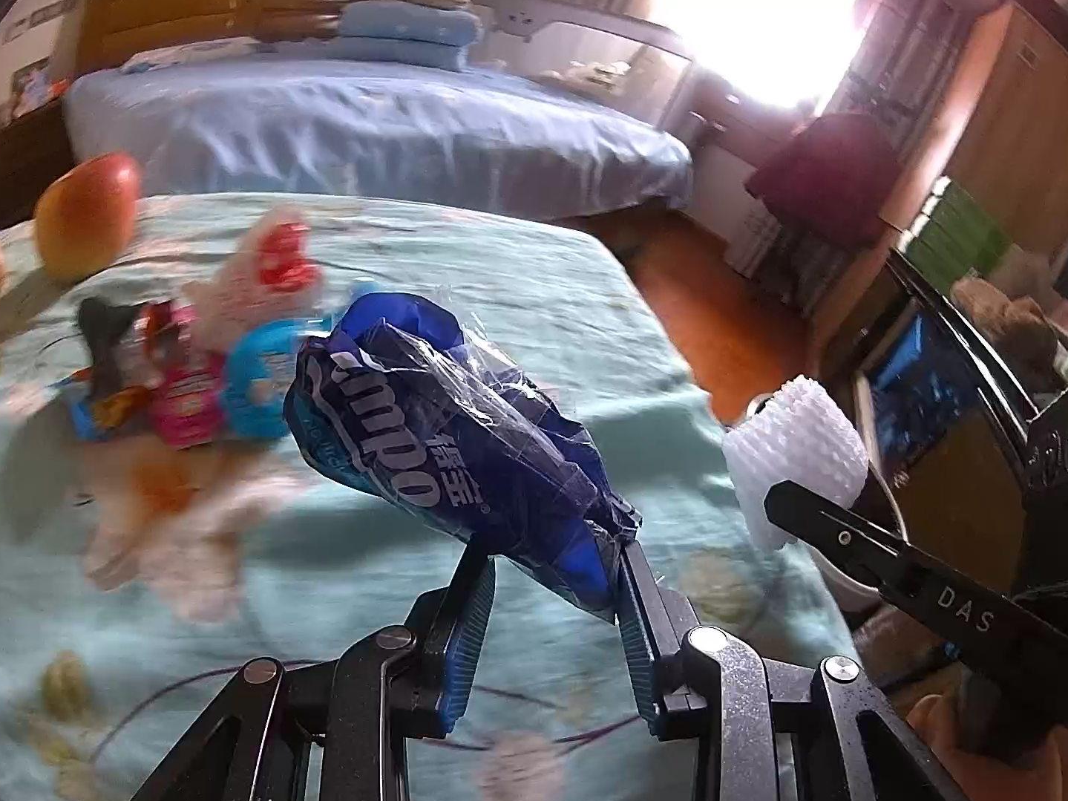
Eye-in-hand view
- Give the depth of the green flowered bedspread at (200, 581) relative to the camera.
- It's about 12 centimetres away.
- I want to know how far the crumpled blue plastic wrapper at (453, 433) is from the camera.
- Somewhere near 9 centimetres.
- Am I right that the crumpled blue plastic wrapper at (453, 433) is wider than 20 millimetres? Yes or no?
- yes
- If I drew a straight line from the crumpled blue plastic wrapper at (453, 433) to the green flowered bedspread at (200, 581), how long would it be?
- roughly 11 centimetres
